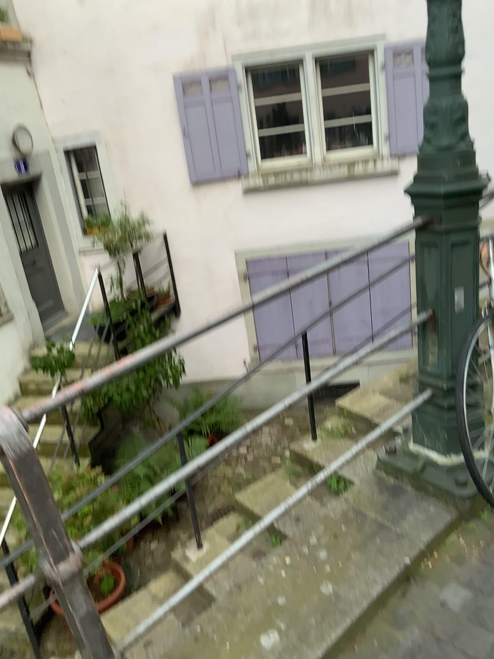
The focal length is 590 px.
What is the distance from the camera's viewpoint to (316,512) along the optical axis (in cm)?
208

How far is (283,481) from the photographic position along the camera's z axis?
3974mm

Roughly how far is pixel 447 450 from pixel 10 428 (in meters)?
1.55

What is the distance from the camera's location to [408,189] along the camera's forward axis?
184cm

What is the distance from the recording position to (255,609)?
1751 mm

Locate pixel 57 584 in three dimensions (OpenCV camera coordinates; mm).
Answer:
(-384, 518, 1199)

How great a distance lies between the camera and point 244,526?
12.5ft

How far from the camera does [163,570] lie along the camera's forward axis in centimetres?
378

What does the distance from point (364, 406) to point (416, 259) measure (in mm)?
2707

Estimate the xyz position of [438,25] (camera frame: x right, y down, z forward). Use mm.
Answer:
(547, -866, 1680)

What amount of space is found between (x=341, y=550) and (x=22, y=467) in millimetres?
1179

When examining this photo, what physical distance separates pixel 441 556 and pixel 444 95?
142 centimetres

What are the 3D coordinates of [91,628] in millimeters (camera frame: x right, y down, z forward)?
(-333, 641, 1262)

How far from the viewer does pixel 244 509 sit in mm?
3917

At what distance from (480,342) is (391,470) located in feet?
1.82

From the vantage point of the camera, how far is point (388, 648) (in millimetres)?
1618

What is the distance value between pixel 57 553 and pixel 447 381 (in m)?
1.37

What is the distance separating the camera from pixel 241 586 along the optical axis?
1.83 metres
